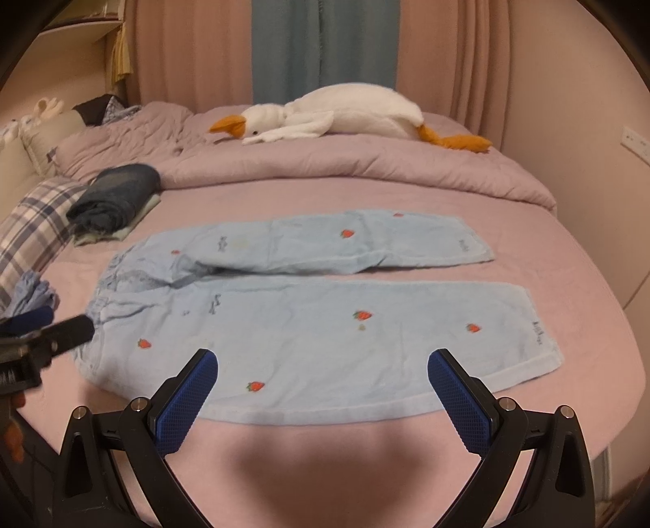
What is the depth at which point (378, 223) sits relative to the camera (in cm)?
37.2

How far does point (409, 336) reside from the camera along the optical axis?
0.243 m

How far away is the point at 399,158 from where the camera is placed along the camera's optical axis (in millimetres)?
498

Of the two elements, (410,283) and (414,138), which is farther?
(414,138)

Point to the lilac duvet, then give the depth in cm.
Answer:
(365,171), 50.2 cm

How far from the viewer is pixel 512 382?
0.195 m

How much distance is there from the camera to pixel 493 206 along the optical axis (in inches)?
18.62

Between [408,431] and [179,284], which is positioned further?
[179,284]

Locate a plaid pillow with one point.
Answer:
[32,227]

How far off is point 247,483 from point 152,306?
0.235 meters

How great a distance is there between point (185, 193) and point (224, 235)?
0.245 metres

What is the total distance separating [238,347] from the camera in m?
0.230

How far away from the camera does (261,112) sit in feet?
1.914

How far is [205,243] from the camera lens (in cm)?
33.9

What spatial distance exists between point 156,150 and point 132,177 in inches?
11.50

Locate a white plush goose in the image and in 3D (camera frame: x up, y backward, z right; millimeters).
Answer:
(333, 113), at (429, -556, 22)

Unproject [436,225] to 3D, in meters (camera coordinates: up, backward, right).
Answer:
(0.089, -0.391, 0.189)

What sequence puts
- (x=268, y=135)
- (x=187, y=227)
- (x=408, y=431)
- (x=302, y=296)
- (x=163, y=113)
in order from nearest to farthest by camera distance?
1. (x=408, y=431)
2. (x=302, y=296)
3. (x=187, y=227)
4. (x=268, y=135)
5. (x=163, y=113)

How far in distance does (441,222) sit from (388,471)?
0.383m

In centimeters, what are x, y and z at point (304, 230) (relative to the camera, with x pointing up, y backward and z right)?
(6.8, -35.6, -3.1)
